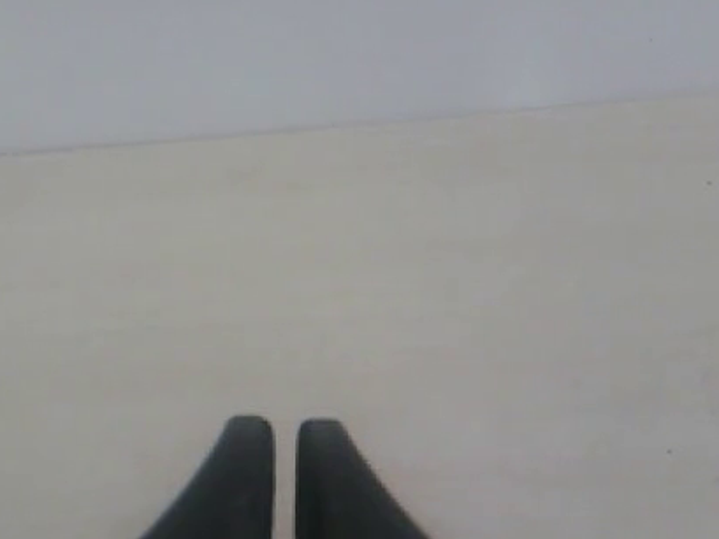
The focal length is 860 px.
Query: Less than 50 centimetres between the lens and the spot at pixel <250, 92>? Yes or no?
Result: no
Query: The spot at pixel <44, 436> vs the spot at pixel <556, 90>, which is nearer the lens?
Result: the spot at pixel <44, 436>
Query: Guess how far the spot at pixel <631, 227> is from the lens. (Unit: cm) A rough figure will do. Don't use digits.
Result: fifty-three centimetres
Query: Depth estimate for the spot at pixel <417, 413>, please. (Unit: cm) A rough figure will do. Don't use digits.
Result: forty centimetres
